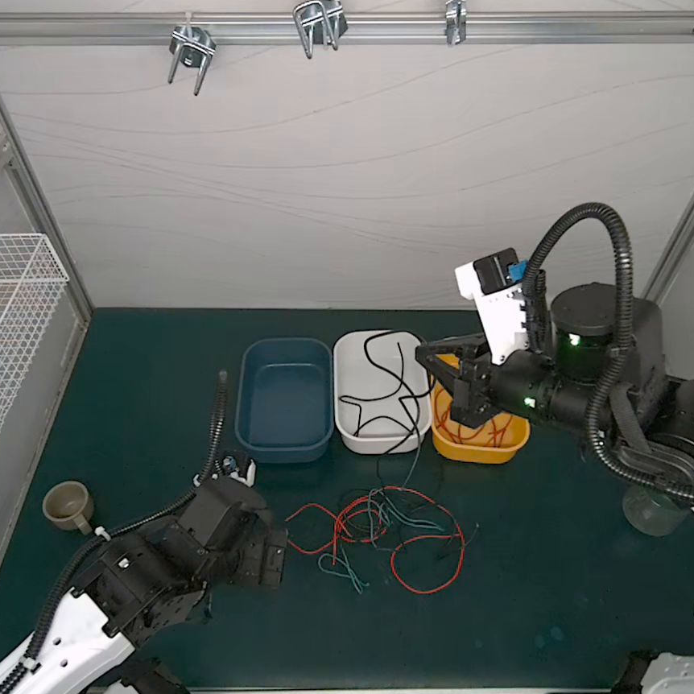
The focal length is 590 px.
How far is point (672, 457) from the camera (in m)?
0.402
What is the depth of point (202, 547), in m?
0.542
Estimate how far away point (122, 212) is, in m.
1.069
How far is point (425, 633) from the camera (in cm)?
83.6
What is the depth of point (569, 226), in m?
0.412
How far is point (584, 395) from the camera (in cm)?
42.6
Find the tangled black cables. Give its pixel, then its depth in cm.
(332, 598), 86.2 cm
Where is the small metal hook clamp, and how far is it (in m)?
(456, 29), 0.793 m
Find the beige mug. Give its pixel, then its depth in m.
(67, 505), 0.930 m
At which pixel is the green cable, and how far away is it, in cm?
(375, 590), 86.8 cm
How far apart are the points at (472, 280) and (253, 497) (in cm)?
30.0
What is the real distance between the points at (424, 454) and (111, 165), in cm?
72.1
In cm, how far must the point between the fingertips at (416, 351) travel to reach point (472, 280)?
11.4
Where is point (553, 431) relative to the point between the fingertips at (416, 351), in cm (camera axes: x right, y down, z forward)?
9.6, 6.7, -12.0
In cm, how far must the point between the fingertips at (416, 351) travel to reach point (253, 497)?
22.0
